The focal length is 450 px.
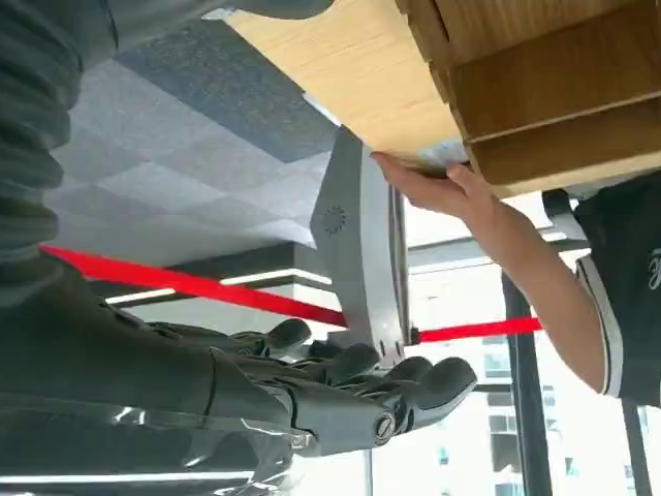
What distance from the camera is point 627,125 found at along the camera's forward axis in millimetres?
226

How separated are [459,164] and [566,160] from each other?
31.4cm

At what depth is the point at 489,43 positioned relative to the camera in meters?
0.250

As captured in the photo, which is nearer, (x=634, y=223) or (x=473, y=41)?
(x=473, y=41)

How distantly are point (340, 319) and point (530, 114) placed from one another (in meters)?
1.157

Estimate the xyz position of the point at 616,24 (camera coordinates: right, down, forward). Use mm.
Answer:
(147, -115, 220)

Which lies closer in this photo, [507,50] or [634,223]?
[507,50]

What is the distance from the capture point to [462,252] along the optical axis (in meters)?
3.433

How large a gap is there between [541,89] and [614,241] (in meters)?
0.731

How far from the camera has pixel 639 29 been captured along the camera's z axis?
0.213 meters

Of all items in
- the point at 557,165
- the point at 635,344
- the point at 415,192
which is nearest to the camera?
the point at 557,165

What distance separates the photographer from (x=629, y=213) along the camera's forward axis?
0.805 metres

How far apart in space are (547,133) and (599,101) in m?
0.037

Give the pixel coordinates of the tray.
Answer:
[561, 114]

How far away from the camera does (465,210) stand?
0.583 m

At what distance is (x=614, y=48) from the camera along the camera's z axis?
21.7 centimetres

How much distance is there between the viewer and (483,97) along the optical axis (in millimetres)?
249

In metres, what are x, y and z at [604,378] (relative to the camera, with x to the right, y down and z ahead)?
(0.491, 0.234, 0.763)
